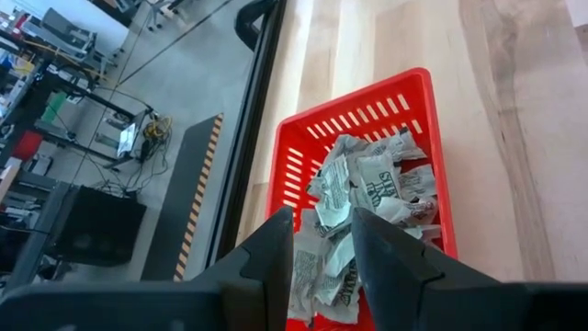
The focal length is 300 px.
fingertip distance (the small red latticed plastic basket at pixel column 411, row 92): 113mm.
